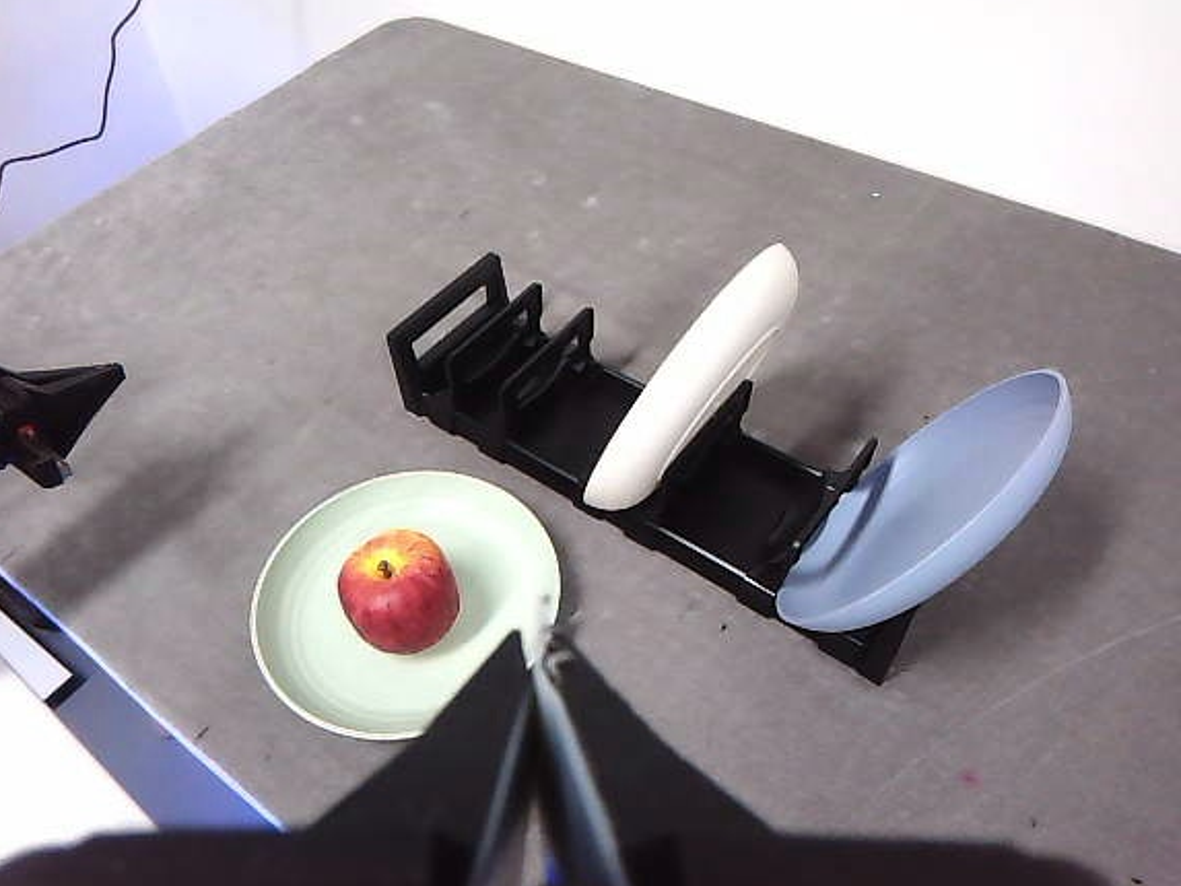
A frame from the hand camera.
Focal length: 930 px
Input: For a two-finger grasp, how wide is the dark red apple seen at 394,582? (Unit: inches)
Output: 2.6
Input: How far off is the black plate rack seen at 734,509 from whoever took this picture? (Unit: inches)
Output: 25.2
